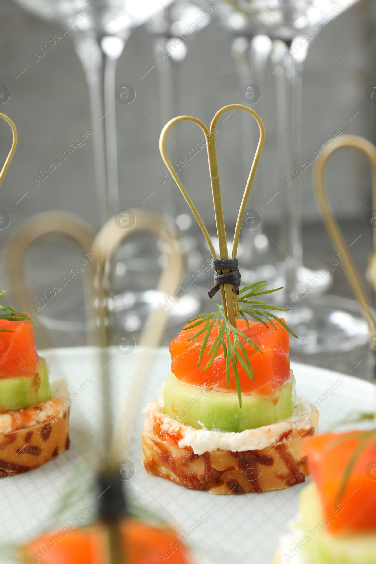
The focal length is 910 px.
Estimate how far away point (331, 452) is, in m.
0.182
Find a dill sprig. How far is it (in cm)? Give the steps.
Position in the image: (235, 333)
Endpoints: (203, 370), (266, 282)
Size in pixels = √((266 − 203)² + (370 − 282)²) = 108 px
Actual size ≈ 2.7 cm
Depth = focal length × actual size ÷ size in pixels = 910 × 2.7 ÷ 108 = 22.8 cm
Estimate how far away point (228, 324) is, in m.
0.226
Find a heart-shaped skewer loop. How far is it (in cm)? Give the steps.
Position in the image: (217, 195)
Endpoints: (215, 114), (234, 325)
Size in pixels = √((234 − 215)² + (325 − 114)²) = 212 px
Actual size ≈ 5.0 cm
Depth = focal length × actual size ÷ size in pixels = 910 × 5.0 ÷ 212 = 21.5 cm
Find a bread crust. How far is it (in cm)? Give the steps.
Position in the image: (228, 463)
Endpoints: (141, 460), (305, 464)
Size in pixels = √((305 − 141)² + (464 − 460)²) = 164 px
Actual size ≈ 4.2 cm
Depth = focal length × actual size ÷ size in pixels = 910 × 4.2 ÷ 164 = 23.3 cm
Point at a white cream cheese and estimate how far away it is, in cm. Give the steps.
Position in the image: (234, 439)
Endpoints: (151, 422), (313, 426)
Size in pixels = √((313 − 151)² + (426 − 422)²) = 162 px
Actual size ≈ 4.1 cm
Depth = focal length × actual size ÷ size in pixels = 910 × 4.1 ÷ 162 = 23.0 cm
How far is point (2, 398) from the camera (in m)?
0.238
